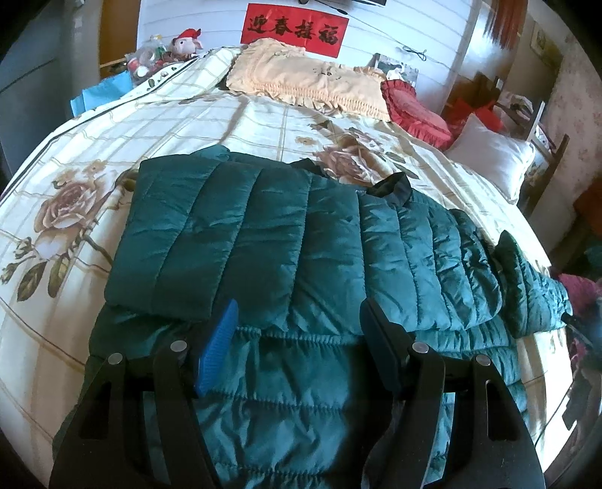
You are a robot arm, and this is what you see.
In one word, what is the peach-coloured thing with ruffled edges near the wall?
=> Pillow
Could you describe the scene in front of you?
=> A dark green quilted jacket is spread out on a bed with a cream, rose-patterned cover, and my two black grippers reach in from the bottom of the view. Pillows lie towards the back of the bed, and a red sign with black Chinese characters is on the white wall behind it. There are also some small items by the wall at the back left and a chair on the right.
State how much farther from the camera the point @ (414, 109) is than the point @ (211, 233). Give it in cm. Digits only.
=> 59.7
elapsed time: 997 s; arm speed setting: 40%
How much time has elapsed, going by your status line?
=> 997 s
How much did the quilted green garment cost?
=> I can't tell its price from the photo.
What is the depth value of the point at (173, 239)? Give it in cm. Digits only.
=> 15.5
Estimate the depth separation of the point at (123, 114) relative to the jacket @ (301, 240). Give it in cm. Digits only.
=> 22.4
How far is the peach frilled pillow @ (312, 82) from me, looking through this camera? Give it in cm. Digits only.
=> 71.6
